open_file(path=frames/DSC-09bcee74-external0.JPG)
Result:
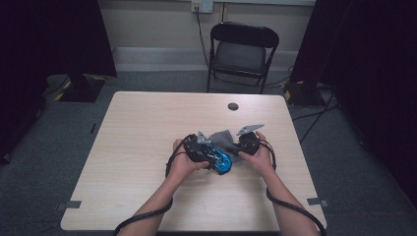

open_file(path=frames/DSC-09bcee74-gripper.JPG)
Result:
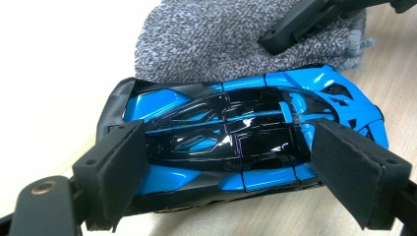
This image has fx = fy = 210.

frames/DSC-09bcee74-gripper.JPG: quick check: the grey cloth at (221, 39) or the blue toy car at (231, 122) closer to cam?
blue toy car
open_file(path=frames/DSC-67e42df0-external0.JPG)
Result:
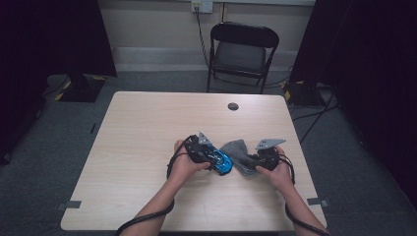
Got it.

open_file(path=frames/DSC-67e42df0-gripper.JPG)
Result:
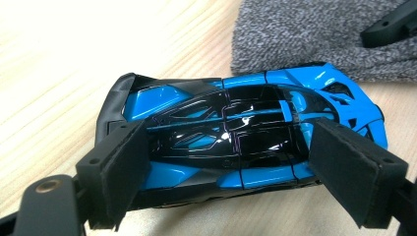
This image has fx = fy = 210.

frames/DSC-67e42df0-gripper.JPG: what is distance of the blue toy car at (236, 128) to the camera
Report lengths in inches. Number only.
3.6
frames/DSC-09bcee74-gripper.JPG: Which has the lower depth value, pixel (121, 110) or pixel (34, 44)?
pixel (121, 110)
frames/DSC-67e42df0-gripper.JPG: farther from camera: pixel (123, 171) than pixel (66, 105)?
No
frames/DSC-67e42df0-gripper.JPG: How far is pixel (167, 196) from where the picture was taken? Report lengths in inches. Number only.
3.3
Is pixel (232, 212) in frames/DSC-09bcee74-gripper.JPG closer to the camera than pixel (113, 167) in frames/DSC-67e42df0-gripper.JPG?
No
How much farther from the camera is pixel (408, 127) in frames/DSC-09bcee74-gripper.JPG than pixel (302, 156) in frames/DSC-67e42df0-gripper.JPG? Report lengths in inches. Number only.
1.7
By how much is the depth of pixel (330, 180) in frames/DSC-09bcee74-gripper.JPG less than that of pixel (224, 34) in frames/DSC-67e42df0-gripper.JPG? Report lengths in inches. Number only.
3.7
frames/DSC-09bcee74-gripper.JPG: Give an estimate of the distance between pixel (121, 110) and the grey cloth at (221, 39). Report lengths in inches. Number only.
2.7
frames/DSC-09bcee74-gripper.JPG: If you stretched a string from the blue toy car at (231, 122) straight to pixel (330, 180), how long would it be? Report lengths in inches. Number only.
1.7
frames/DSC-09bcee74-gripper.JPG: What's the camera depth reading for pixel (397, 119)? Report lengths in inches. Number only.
5.4
